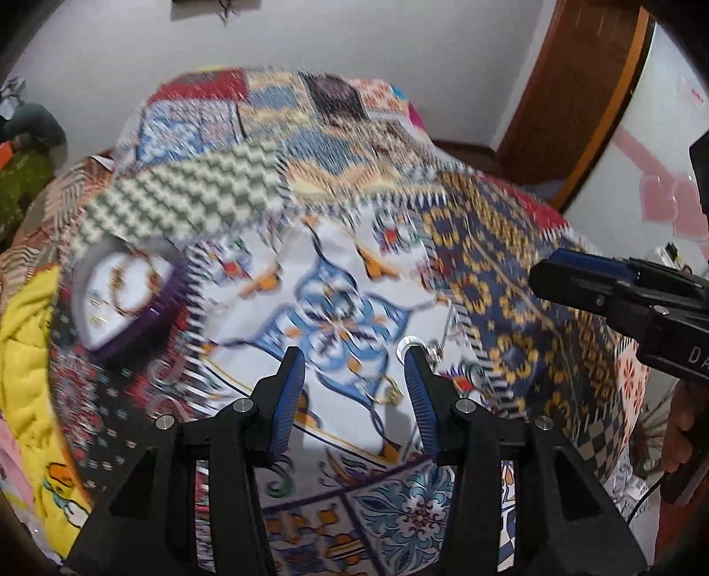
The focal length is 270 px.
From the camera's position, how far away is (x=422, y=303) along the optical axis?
0.700 ft

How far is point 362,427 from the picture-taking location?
0.143 m

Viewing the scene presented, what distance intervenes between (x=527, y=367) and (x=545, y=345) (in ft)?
0.073

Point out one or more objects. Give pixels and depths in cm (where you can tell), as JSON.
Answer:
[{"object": "patchwork bedspread", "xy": [336, 186], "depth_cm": 25.0}, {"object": "wooden door", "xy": [576, 88]}, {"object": "gold ring", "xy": [380, 395]}, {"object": "white appliance", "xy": [656, 168]}, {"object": "purple-rimmed round jewelry dish", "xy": [119, 288]}, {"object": "yellow blanket", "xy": [27, 345]}]

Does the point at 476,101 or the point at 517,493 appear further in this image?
the point at 476,101

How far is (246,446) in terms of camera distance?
0.061m

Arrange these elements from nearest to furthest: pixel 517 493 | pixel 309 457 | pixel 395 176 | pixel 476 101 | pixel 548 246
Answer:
pixel 517 493
pixel 309 457
pixel 548 246
pixel 395 176
pixel 476 101

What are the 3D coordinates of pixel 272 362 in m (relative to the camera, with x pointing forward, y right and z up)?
(0.158, -0.051, -0.047)

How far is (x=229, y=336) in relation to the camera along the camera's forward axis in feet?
0.521

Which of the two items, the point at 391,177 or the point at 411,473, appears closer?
the point at 411,473

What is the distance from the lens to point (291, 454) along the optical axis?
0.125 metres

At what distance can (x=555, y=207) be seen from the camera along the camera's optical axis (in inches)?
39.15

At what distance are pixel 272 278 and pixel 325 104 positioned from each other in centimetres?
53.1

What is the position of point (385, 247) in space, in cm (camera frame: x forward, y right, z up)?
(22.8, 2.5, 3.2)

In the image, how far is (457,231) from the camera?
257 mm

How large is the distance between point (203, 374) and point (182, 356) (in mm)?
21

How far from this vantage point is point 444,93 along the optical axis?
4.621ft

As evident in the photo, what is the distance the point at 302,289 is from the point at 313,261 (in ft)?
0.086
